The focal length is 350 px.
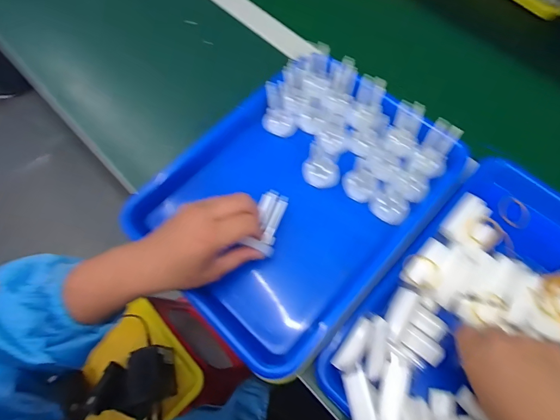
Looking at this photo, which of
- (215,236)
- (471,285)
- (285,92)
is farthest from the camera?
(285,92)

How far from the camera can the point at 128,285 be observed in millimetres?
305

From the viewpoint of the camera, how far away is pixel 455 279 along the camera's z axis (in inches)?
14.28

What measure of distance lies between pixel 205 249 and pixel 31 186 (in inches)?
54.29

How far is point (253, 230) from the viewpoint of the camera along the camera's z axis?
1.028 ft

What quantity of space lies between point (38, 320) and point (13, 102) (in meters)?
1.424

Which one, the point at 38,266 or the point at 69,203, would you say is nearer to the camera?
the point at 38,266

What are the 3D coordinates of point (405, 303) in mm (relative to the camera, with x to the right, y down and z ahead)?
(128, 96, 354)

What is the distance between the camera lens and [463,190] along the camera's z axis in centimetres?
39.7

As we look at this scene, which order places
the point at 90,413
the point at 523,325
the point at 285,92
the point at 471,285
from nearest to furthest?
the point at 523,325
the point at 471,285
the point at 285,92
the point at 90,413

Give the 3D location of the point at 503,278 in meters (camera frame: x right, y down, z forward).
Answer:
(0.233, 0.071, 0.359)

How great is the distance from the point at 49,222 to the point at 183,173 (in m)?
1.216

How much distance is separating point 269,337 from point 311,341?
4.5 cm

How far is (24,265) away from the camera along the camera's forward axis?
309mm

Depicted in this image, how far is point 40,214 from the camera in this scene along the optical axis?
133.8cm

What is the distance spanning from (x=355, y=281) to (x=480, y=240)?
0.503 ft

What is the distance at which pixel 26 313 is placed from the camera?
0.288 m

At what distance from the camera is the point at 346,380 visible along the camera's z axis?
0.326m

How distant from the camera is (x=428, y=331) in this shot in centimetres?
35.3

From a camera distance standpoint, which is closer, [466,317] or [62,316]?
[62,316]

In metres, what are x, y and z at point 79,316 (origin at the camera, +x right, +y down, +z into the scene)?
(-0.171, 0.091, 0.302)

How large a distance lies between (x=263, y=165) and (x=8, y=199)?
129.9 cm

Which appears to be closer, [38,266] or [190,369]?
[38,266]
